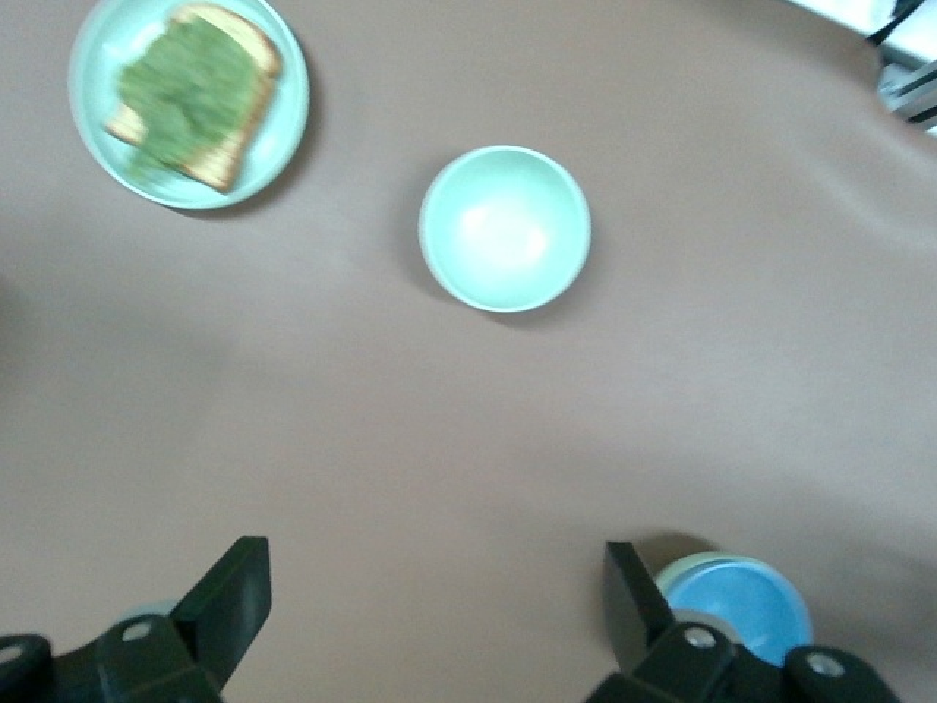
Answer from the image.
### right shift needed to reach the blue bowl at column 505, row 226?
yes

### If the hand keeps moving straight where it points, how far until the fingertips are level with the blue bowl at column 505, row 226? Reply in plain English.
35.5 cm more.

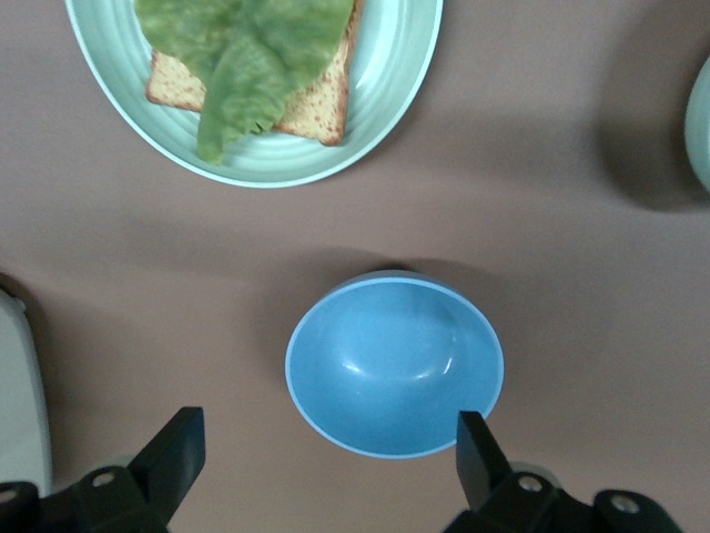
### right shift needed to reach the blue bowl at column 393, row 354?
yes

### If the hand keeps moving straight where it points, how far until the fingertips are level with the blue bowl at column 393, row 354? Reply in plain English.
15.6 cm more.

